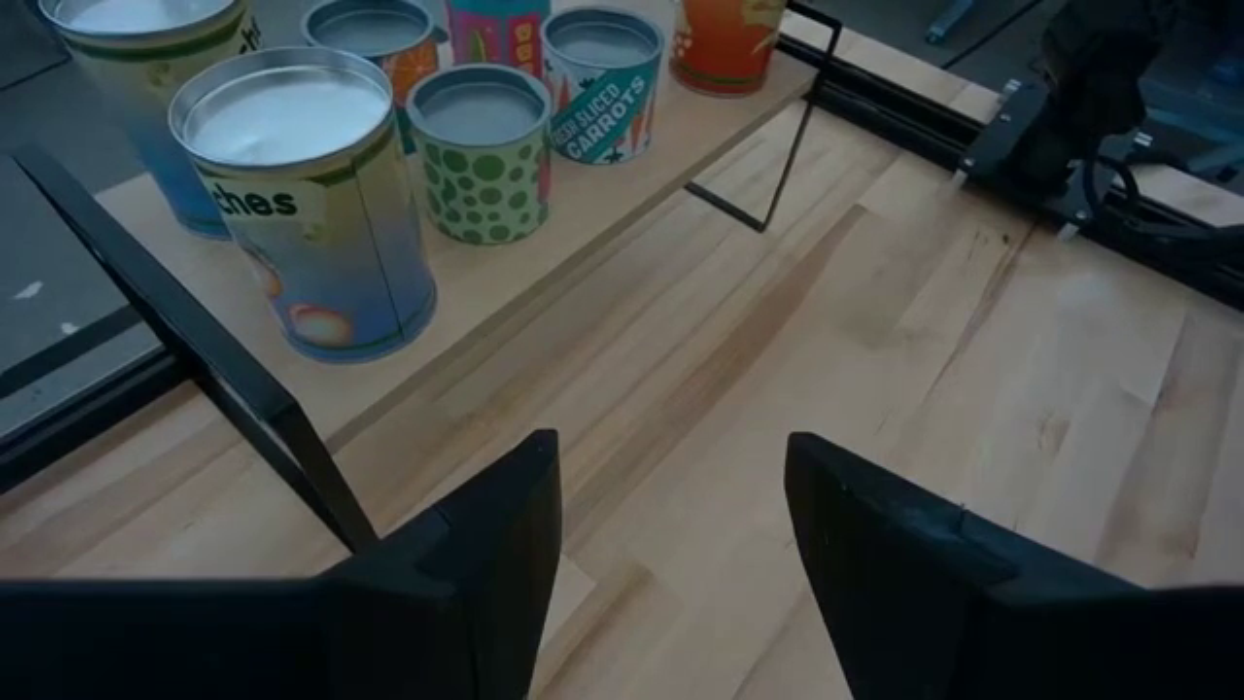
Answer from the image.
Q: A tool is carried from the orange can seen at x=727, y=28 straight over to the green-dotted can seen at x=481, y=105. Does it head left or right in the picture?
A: left
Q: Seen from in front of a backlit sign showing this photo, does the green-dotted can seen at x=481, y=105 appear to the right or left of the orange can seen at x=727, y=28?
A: left
